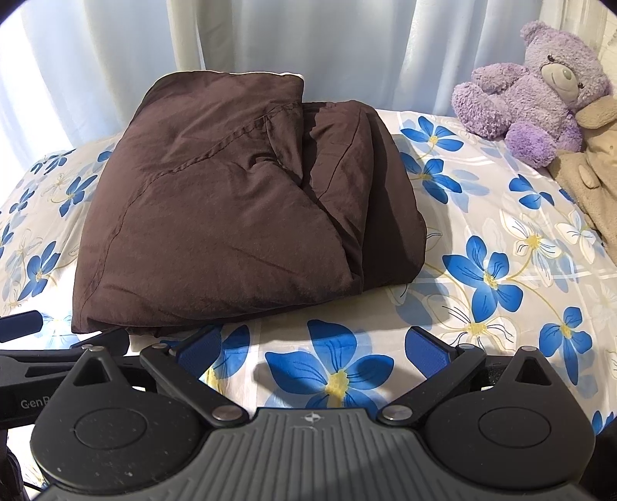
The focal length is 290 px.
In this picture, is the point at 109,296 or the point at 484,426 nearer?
the point at 484,426

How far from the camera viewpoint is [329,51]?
42.9 cm

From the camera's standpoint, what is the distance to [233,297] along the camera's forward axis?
166 millimetres

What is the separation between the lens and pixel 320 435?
0.051 meters

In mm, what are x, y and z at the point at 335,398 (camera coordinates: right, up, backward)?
(13, -84, -186)

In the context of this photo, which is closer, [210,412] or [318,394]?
[210,412]

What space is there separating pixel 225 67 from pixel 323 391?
1.968 ft

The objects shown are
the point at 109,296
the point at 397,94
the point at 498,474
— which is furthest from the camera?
the point at 397,94

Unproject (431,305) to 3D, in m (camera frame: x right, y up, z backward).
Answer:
(0.097, -0.023, -0.226)

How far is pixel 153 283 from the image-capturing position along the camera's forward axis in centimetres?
15.9

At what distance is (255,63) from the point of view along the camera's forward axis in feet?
1.448

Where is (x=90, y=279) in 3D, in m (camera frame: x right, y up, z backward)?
(-0.165, -0.001, -0.159)

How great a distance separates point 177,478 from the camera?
0.120 ft

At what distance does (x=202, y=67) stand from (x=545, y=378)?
63.8cm

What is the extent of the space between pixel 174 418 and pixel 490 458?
0.068 m

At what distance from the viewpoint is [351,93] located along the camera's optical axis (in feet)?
1.661

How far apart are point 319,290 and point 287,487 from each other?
138 mm

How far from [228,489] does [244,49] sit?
630mm

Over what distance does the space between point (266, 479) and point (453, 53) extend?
0.699 meters

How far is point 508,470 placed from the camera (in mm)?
38

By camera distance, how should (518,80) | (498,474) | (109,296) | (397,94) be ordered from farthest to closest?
(397,94), (518,80), (109,296), (498,474)

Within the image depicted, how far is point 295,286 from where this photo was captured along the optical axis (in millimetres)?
172

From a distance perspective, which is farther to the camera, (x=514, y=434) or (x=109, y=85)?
(x=109, y=85)
